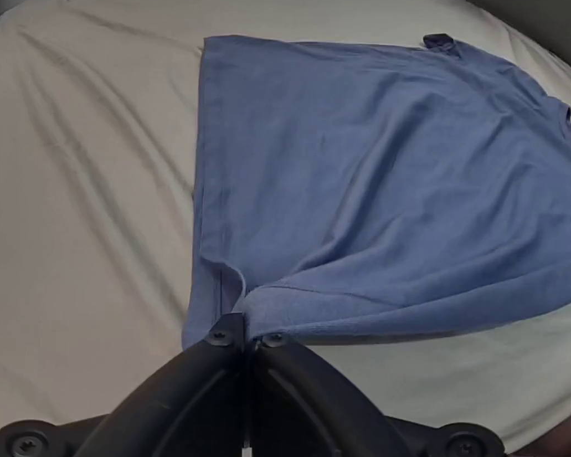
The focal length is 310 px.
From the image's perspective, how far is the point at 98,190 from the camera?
25.4 centimetres

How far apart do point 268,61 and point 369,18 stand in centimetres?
38.2

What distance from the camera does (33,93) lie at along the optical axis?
0.335 metres

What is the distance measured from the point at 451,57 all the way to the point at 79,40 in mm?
738

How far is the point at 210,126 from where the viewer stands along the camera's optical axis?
1.047 ft

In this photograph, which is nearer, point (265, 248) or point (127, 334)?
point (127, 334)

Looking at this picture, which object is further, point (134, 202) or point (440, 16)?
point (440, 16)

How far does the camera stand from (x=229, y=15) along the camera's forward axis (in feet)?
1.786

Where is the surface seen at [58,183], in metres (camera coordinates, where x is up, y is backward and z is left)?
(0.038, -0.252, 0.220)

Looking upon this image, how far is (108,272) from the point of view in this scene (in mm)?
214

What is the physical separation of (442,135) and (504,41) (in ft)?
2.421

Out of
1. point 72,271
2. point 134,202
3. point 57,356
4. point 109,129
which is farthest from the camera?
point 109,129

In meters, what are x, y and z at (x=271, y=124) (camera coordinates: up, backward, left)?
(0.113, -0.331, 0.014)

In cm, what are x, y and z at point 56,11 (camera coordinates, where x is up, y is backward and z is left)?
(60.0, -58.1, 64.6)

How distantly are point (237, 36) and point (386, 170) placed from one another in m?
0.351

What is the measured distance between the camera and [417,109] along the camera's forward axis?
0.367m

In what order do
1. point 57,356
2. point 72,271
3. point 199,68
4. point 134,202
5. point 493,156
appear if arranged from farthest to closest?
point 199,68
point 493,156
point 134,202
point 72,271
point 57,356

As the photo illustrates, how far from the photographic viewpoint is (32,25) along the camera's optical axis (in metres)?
0.525

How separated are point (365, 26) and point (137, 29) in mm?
478

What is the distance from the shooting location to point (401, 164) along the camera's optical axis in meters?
0.313

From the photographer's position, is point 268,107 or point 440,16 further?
point 440,16

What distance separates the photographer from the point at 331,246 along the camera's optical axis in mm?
239

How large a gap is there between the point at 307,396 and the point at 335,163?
25.9 cm
